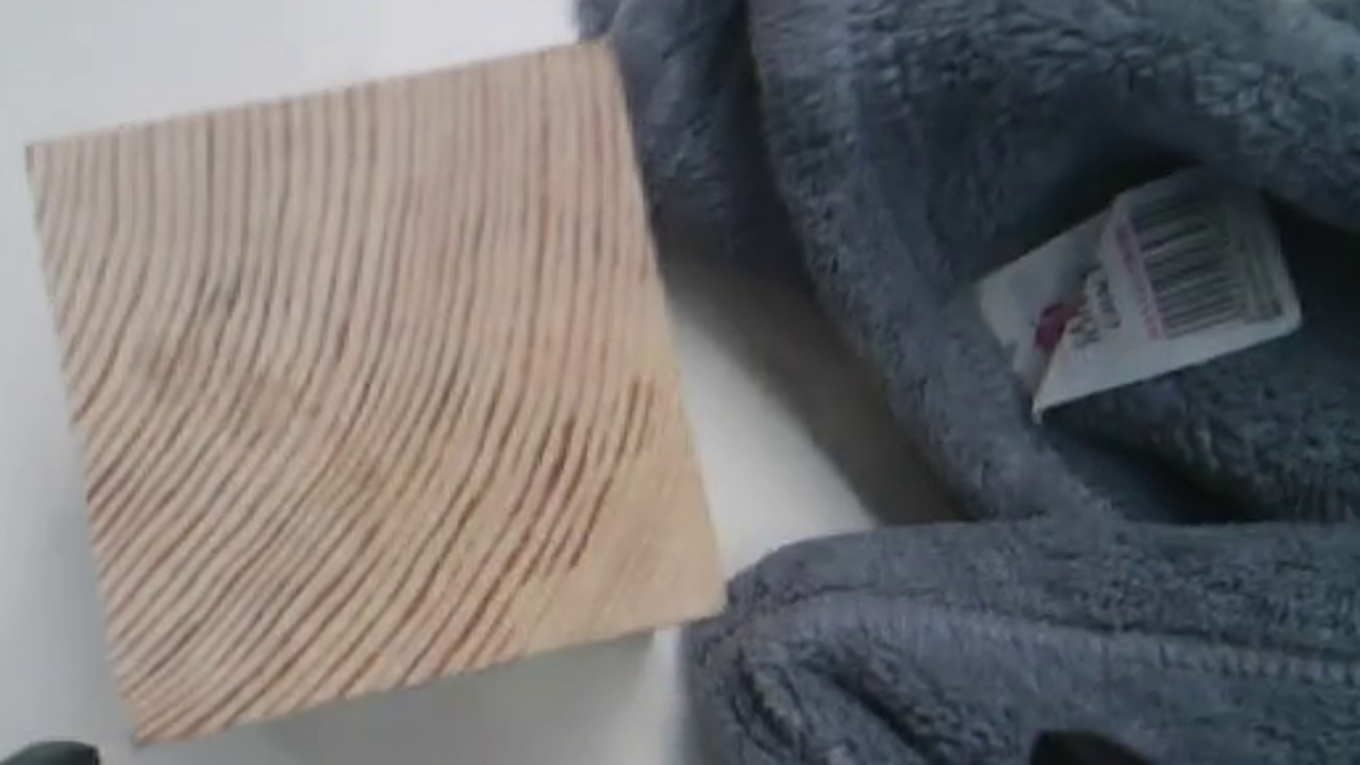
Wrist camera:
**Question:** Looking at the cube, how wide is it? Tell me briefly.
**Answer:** The cube is roughly 7.8 cm across.

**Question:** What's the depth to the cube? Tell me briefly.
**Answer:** The range from the camera to the cube is 17.0 cm.

